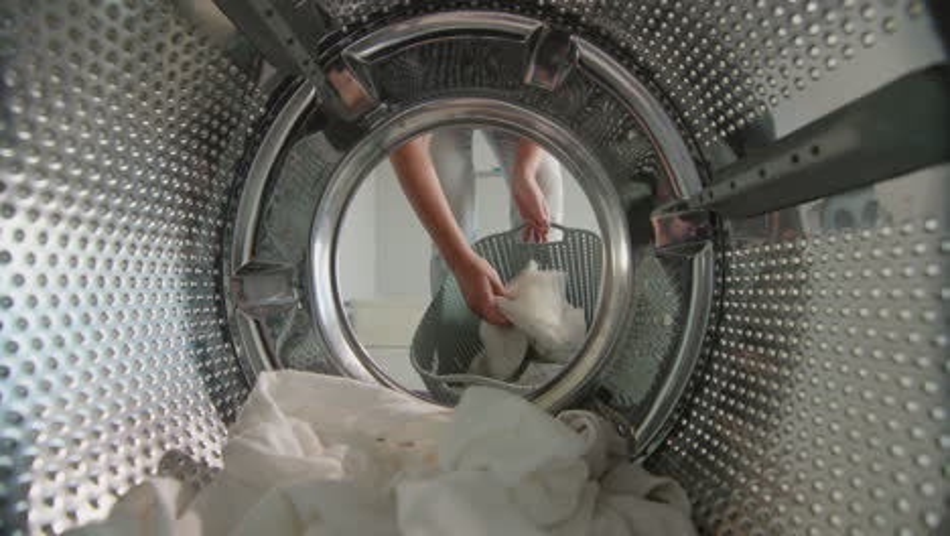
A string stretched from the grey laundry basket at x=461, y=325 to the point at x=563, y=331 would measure 262 millimetres.
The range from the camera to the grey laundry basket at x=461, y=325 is 1478 millimetres.
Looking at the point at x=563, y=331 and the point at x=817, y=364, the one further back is the point at x=563, y=331.
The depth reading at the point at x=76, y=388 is 785 millimetres.
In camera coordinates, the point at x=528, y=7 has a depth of 957 millimetres.
